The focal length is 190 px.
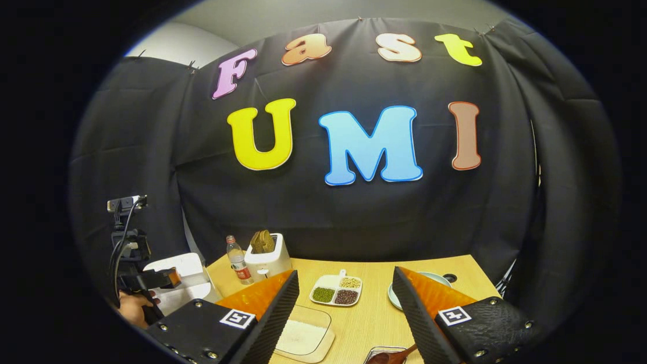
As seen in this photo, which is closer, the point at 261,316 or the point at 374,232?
the point at 261,316

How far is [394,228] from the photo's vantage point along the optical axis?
2.068ft

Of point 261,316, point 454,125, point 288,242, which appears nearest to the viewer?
point 261,316

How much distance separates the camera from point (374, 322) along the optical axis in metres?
0.33

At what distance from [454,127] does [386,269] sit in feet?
2.11

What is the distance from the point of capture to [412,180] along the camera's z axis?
598 millimetres

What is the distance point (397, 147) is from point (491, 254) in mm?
688

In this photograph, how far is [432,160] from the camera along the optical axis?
0.57m

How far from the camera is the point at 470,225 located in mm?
550

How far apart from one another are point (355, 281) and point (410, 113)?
68.5 centimetres

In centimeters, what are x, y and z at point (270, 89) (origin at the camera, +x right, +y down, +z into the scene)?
(-23.4, -44.5, 68.3)

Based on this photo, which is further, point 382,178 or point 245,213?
point 245,213

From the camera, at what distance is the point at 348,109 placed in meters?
0.62

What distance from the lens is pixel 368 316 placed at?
0.36 m

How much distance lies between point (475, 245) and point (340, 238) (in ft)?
1.93

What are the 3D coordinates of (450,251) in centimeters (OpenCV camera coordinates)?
(51.1, 31.8, 58.1)

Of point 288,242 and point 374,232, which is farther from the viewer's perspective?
point 288,242

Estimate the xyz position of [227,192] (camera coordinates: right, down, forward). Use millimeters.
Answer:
(-445, 46, 776)

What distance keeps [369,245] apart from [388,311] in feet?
1.05

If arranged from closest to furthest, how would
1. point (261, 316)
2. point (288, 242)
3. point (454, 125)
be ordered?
point (261, 316) → point (454, 125) → point (288, 242)

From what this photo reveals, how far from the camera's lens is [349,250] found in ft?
2.23

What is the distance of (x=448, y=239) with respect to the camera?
58.0 cm

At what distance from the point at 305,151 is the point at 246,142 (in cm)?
26.8
